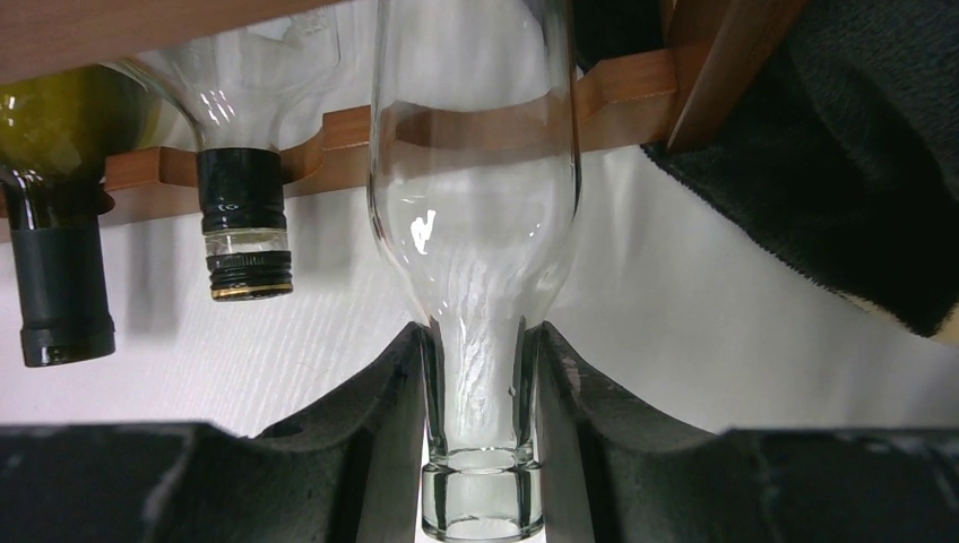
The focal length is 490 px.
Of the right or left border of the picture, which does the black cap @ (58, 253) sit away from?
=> right
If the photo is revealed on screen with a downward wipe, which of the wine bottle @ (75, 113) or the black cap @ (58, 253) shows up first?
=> the wine bottle
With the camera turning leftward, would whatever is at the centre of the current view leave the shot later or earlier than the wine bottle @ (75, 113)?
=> earlier
